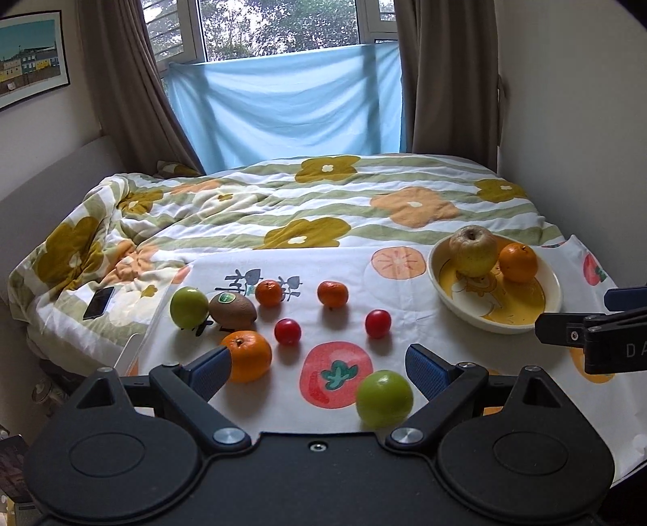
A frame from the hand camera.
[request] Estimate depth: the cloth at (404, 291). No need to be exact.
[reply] Around 0.39 meters.
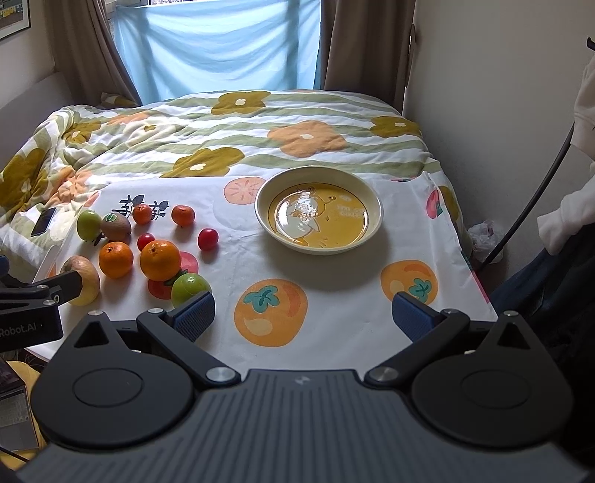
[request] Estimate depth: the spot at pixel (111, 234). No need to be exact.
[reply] Around 0.39 meters.
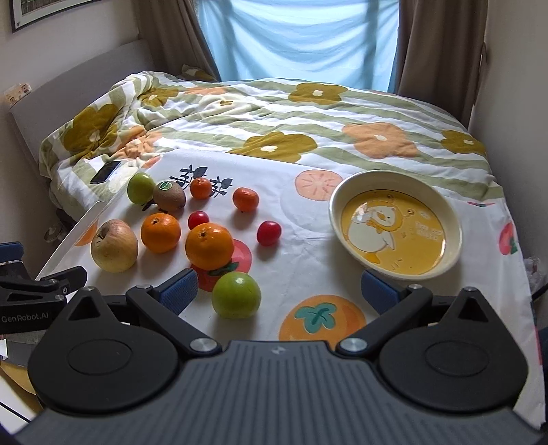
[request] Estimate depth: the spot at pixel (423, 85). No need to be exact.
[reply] Around 1.15 meters.
